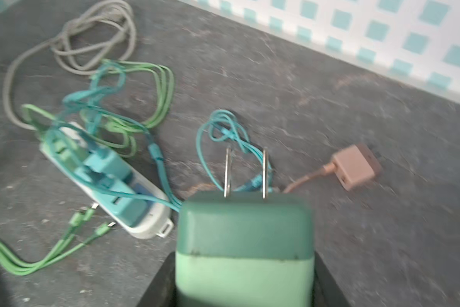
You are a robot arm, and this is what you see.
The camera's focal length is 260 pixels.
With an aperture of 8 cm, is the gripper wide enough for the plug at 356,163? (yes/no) yes
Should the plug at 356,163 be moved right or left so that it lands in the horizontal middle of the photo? left
